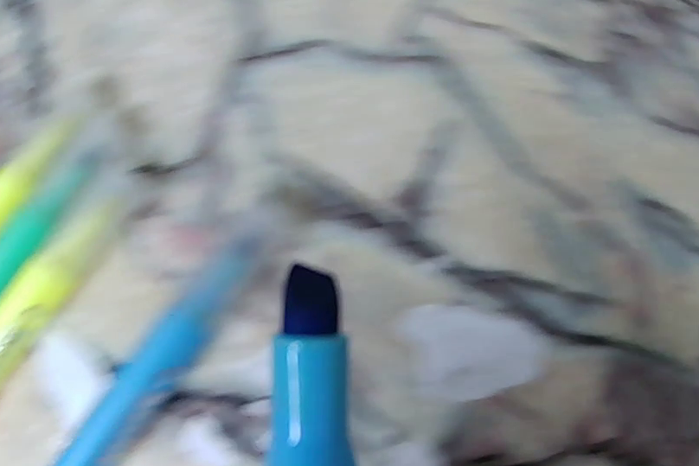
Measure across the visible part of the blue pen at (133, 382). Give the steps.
Actual span ≈ 1.3 cm
Edges: (119, 372), (160, 402)
Span in the image = sqrt((160 - 119)^2 + (402 - 372)^2) = 51 px
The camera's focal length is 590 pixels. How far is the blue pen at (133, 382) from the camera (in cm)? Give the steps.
Depth = focal length * actual span / span in the image = 590 * 1.3 / 51 = 15.0 cm
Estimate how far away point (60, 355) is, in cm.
16.4
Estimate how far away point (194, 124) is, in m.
0.17
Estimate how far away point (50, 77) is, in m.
0.18
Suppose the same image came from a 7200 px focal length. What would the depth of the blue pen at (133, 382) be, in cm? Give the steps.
Depth = focal length * actual span / span in the image = 7200 * 1.3 / 51 = 183.5 cm
